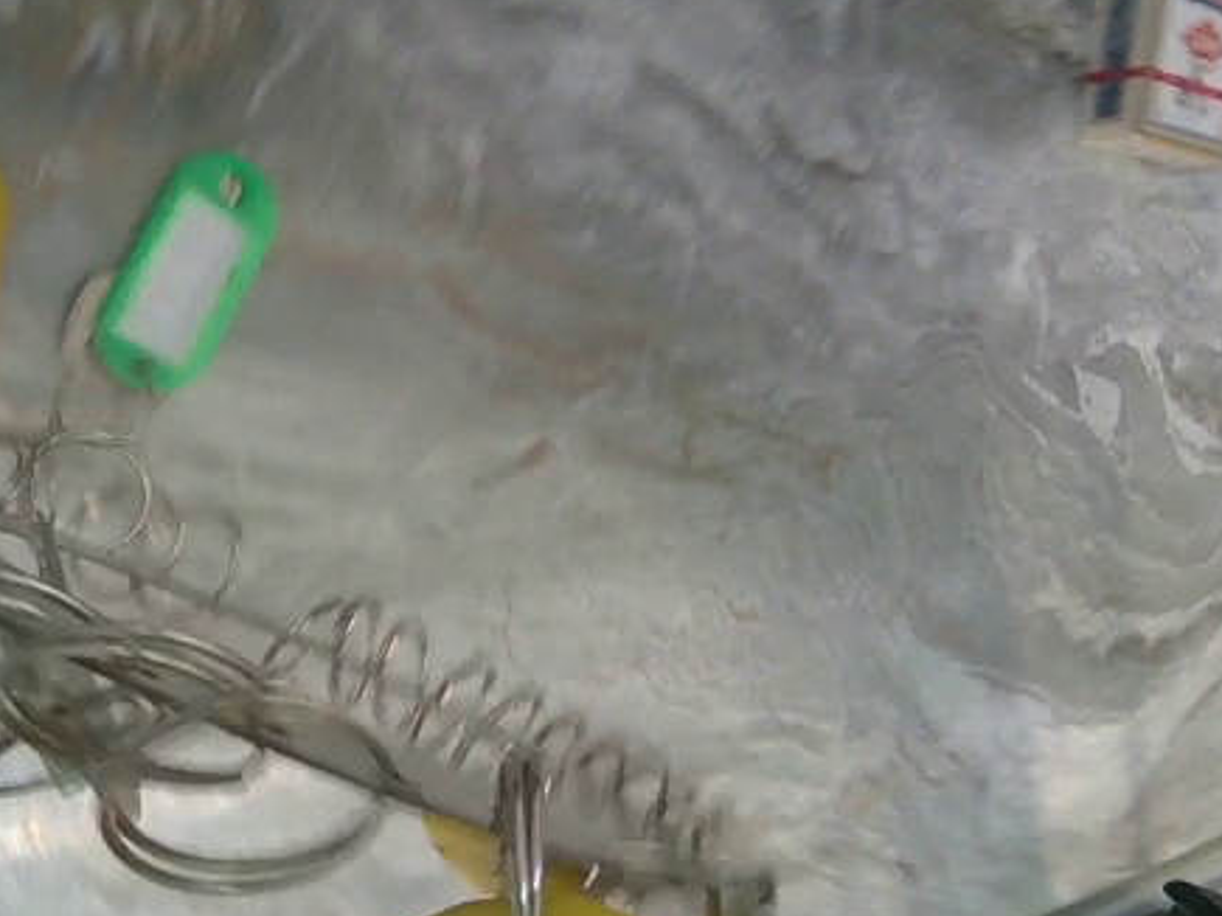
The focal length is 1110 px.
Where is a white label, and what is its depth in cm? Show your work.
Location: (189, 268)
Endpoints: (145, 349), (219, 210)
Size in pixels = sqrt((219 - 145)**2 + (349 - 210)**2) = 157 px
Real size ~ 3.1 cm
Depth = focal length * real size / size in pixels = 1110 * 3.1 / 157 = 21.9 cm
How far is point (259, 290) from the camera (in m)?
0.223
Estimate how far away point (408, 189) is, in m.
0.235
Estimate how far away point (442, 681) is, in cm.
26.4
